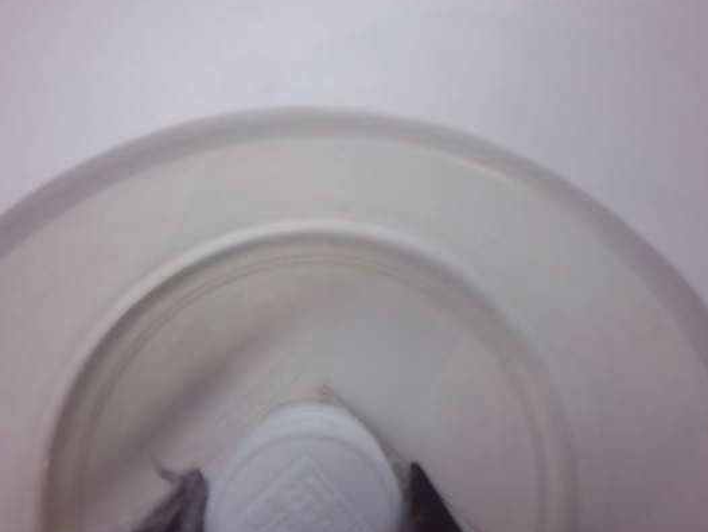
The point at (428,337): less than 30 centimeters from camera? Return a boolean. True
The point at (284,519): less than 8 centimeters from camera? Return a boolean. False
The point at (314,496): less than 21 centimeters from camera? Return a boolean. True
